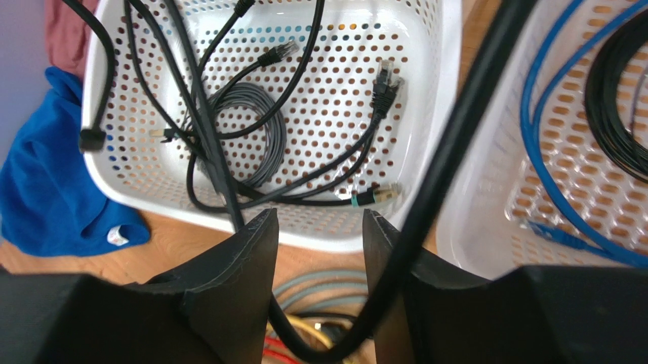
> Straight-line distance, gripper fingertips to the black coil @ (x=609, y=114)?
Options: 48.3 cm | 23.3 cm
23.3 cm
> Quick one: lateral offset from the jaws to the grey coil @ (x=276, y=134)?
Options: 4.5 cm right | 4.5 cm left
4.5 cm left
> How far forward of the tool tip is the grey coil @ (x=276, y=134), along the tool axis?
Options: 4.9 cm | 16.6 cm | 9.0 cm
16.6 cm
